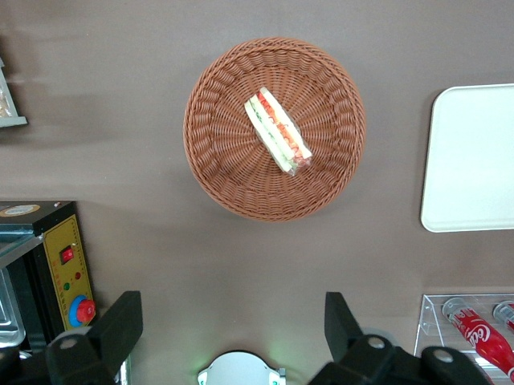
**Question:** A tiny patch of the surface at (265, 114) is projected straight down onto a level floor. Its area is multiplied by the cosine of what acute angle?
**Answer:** 43°.

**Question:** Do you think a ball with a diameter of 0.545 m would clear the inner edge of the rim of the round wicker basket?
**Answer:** No.

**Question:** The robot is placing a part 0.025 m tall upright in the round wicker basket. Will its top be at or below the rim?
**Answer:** Yes.

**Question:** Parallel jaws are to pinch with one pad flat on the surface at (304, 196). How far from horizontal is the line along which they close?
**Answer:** 37°.

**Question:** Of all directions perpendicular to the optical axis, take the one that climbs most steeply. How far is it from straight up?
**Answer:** 73°.

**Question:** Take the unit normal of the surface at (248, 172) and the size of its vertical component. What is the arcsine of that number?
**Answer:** 88°.

